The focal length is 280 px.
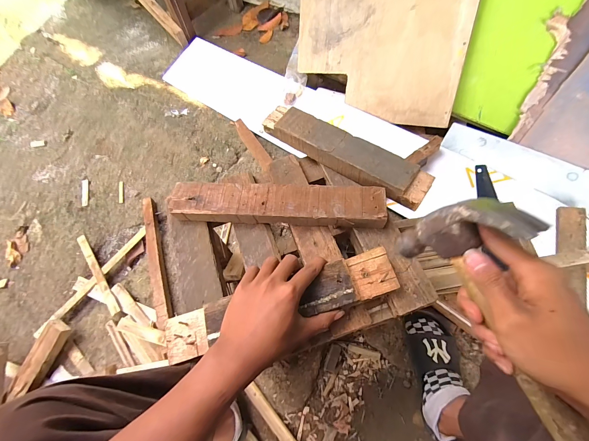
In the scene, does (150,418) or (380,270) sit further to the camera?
(380,270)

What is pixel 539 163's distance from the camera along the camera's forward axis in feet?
2.378

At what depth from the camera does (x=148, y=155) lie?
102.0cm

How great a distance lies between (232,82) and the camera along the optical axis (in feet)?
3.465

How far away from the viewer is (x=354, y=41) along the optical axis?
84.4cm

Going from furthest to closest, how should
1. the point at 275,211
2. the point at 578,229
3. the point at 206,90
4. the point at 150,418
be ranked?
the point at 206,90, the point at 578,229, the point at 275,211, the point at 150,418

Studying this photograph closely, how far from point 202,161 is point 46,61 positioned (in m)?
0.963

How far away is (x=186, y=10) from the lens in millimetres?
1074

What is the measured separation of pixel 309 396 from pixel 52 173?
3.820 ft

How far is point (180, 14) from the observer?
105.8 cm

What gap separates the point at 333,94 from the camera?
978 millimetres

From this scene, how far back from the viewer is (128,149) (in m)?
1.033

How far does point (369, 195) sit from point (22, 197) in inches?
48.00

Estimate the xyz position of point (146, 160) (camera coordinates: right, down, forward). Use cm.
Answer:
(-54.2, -21.9, 101.2)

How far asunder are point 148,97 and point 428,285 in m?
1.216

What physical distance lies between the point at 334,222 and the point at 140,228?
768 mm

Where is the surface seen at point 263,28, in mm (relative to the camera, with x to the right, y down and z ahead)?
(-130, -814, 1174)

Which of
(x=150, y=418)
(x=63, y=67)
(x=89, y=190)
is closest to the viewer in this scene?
(x=150, y=418)

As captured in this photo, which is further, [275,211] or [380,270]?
[275,211]

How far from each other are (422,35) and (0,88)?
1702mm

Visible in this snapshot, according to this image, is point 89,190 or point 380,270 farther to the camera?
point 89,190

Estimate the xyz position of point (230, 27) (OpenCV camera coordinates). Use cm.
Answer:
(-27.9, -84.0, 120.4)

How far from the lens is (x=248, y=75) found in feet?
3.393
